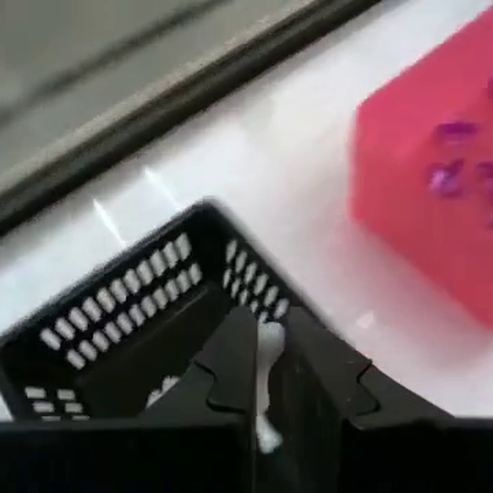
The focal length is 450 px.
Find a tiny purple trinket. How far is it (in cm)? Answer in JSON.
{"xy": [453, 132], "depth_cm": 26.2}
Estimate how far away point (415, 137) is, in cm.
25.7
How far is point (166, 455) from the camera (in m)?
0.035
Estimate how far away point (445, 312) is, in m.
0.222
